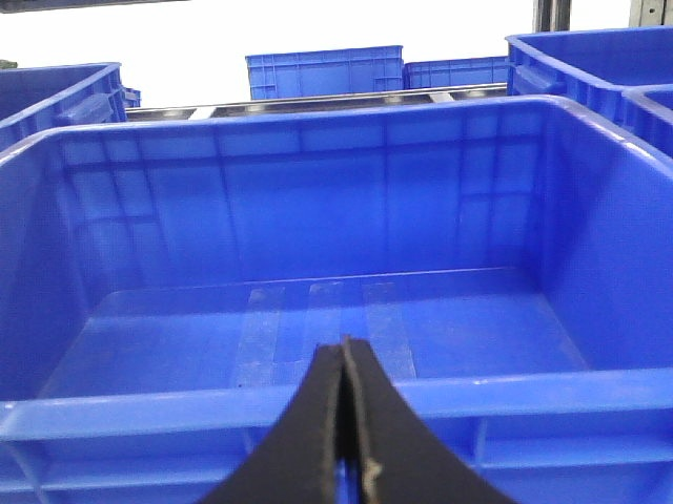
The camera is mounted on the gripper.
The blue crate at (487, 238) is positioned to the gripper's right.
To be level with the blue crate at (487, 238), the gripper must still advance 35 cm.
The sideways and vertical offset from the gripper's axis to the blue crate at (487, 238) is 14 cm to the right and 9 cm down.
